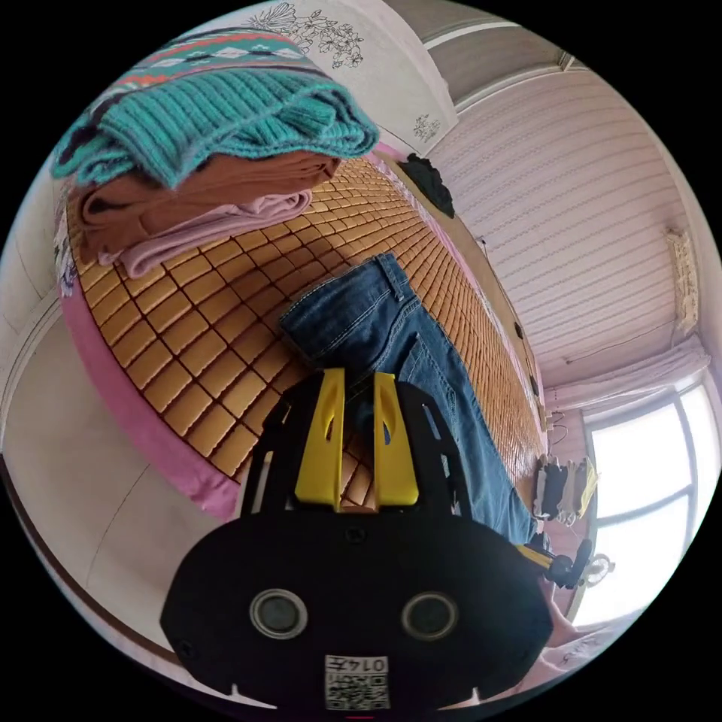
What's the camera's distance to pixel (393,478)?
6.7 cm
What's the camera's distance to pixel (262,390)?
13.8 cm
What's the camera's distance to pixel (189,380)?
10.7 cm
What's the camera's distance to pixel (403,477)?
6.7 cm
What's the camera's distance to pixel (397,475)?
6.7 cm
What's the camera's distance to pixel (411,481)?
6.5 cm
